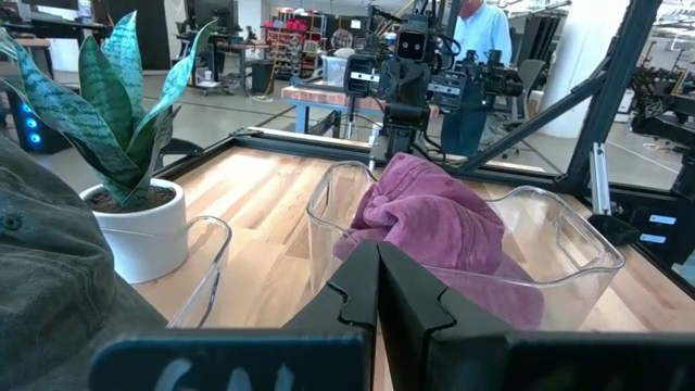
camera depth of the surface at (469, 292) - 0.289 m
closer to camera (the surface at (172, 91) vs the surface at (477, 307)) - the surface at (477, 307)
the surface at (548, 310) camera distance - 0.304 m
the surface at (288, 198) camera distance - 0.588 m
